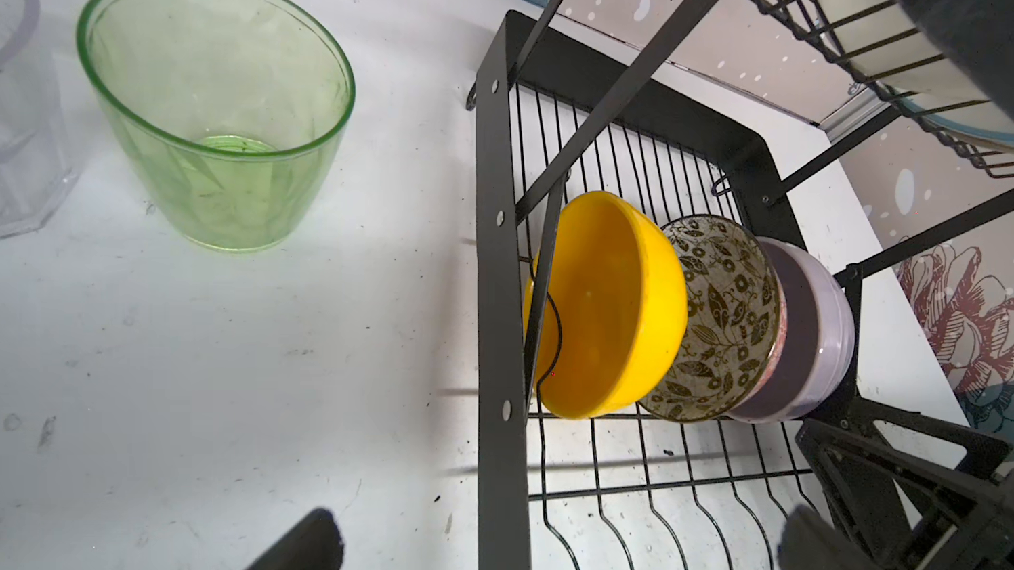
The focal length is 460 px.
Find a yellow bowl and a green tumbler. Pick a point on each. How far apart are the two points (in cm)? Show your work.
Yellow bowl: pixel (616, 271), depth ~ 25.3 cm
Green tumbler: pixel (219, 74), depth ~ 21.4 cm
Offset in the image plane ~ 21.0 cm
Depth offset = 25.3 - 21.4 = 3.9 cm
Total distance = sqrt(offset in the image plane**2 + depth offset**2) = sqrt(21.0**2 + 3.9**2) = 21.4 cm
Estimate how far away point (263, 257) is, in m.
0.232
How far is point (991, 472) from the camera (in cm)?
25.8
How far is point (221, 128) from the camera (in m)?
0.243
